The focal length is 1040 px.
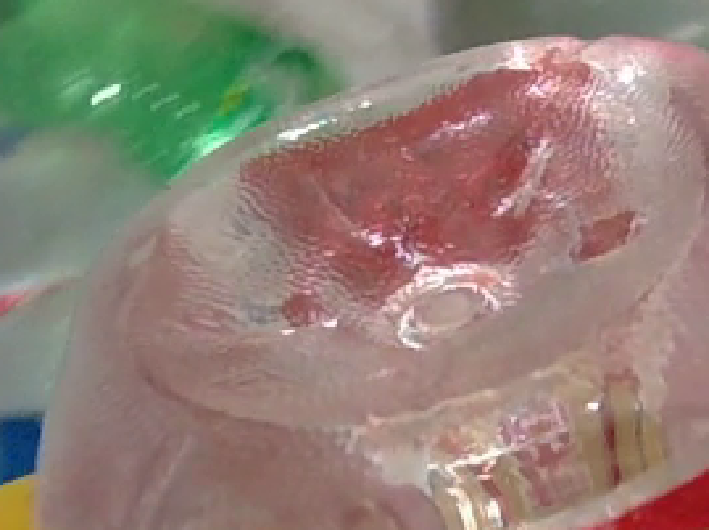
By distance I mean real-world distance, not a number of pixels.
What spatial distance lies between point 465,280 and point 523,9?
34.2cm

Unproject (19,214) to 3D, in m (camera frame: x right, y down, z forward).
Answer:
(-0.095, -0.015, 0.314)

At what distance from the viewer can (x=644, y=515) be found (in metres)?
0.056

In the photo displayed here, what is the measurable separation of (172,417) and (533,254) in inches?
1.03

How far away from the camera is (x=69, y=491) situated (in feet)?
0.244

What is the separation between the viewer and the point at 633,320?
62mm

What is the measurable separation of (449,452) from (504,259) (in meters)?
0.016

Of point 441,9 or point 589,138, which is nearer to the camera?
point 589,138

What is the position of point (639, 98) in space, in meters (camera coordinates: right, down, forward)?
(0.022, -0.013, 0.076)

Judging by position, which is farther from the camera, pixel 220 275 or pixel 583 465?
pixel 220 275

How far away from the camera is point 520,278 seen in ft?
0.224

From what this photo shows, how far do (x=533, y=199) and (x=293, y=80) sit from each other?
0.276 metres

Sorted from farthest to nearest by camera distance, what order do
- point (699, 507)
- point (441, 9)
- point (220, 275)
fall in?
point (441, 9) > point (220, 275) > point (699, 507)

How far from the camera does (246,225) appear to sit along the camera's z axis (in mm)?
81

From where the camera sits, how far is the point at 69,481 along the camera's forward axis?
0.075 metres

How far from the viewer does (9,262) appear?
29.9 cm

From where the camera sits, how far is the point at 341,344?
70mm

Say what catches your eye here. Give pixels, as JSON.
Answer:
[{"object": "clear red-labelled bottle", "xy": [457, 325]}]
